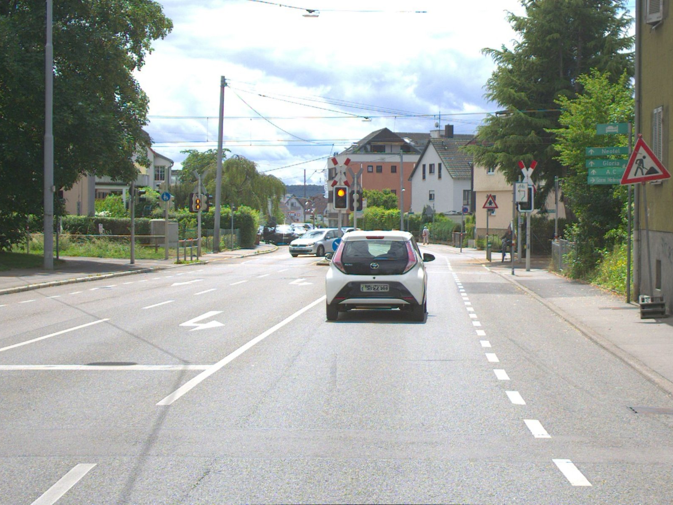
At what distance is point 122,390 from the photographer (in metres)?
13.6

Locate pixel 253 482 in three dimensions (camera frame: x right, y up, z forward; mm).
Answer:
(-500, -1371, 8651)

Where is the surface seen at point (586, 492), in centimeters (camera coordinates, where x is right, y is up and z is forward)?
(147, -140, 847)

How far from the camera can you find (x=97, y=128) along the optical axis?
48394 millimetres

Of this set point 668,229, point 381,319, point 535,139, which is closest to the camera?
point 381,319

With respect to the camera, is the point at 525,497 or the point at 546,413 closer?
the point at 525,497

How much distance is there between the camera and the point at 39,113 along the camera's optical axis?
5016 centimetres

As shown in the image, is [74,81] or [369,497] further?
[74,81]

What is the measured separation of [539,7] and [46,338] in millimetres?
57299

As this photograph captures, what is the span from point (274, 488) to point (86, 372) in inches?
273

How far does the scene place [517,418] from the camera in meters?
11.7

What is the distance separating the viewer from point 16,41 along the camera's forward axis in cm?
4551

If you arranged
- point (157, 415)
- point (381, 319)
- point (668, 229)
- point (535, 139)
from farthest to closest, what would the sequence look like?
1. point (535, 139)
2. point (668, 229)
3. point (381, 319)
4. point (157, 415)

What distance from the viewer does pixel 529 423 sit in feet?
37.7

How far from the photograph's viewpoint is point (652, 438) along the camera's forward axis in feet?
35.4

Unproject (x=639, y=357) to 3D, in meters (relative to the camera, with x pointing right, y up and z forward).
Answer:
(3.64, -1.25, 17.28)

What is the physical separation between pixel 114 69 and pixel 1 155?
5.89 metres

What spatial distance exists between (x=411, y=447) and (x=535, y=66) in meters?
60.4

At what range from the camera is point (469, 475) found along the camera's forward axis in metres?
8.99

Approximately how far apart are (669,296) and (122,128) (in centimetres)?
2838

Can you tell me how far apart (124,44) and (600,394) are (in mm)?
37938

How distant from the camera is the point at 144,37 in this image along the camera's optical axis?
53.4 metres

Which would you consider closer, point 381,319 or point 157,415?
point 157,415
